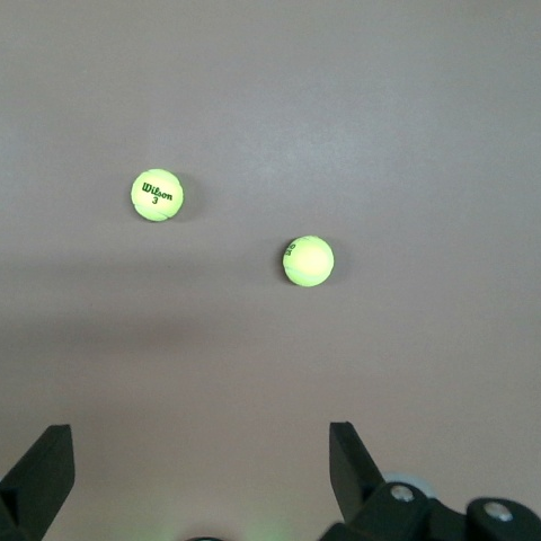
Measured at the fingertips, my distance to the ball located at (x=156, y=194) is 43 centimeters.
